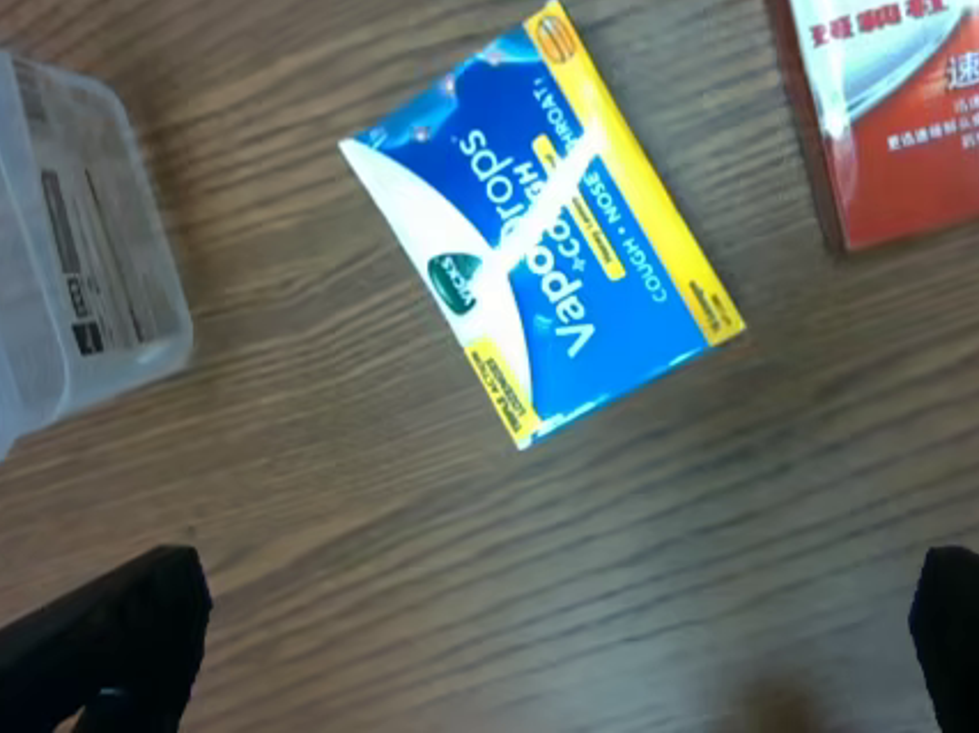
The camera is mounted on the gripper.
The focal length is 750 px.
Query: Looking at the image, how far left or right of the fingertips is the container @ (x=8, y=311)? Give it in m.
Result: 0.141 left
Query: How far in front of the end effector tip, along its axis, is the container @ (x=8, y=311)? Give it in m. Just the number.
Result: 0.102
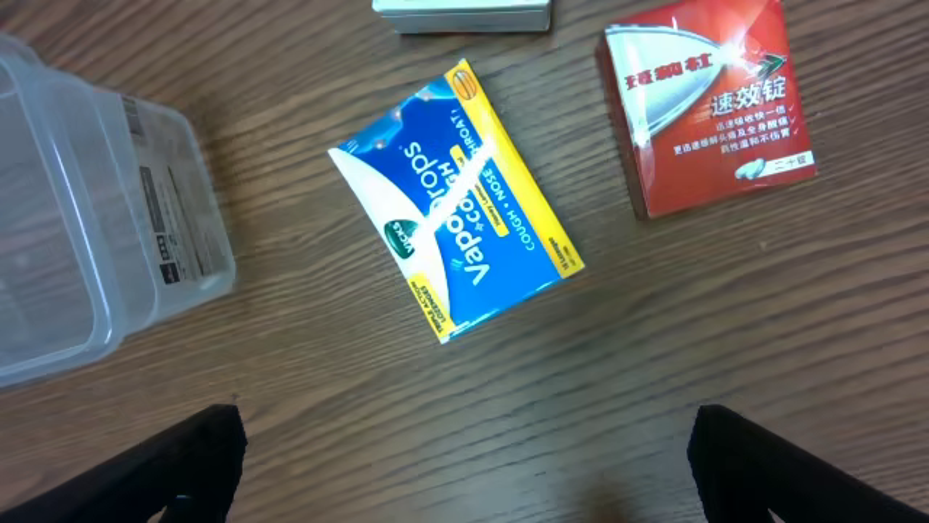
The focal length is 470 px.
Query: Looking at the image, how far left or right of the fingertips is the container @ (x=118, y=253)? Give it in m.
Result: 0.142 left
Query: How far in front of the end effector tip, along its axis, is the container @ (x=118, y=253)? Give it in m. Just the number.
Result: 0.103
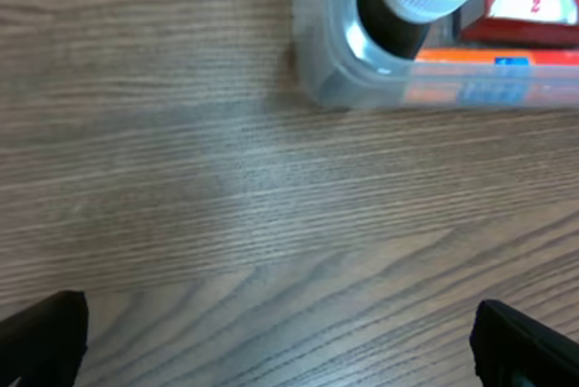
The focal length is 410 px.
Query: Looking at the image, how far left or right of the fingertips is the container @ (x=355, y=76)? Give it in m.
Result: 0.027 right
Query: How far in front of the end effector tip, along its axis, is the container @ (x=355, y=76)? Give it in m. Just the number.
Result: 0.067
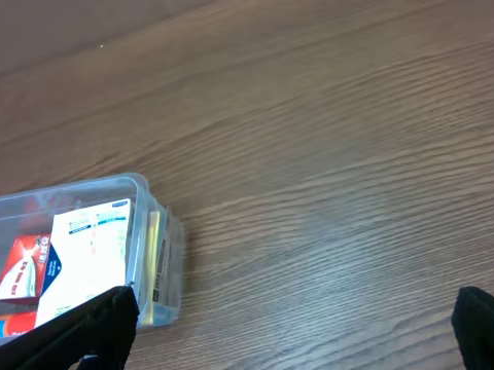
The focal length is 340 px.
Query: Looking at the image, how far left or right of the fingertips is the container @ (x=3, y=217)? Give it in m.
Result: 0.306 left
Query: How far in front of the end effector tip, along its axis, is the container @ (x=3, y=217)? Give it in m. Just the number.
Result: 0.230
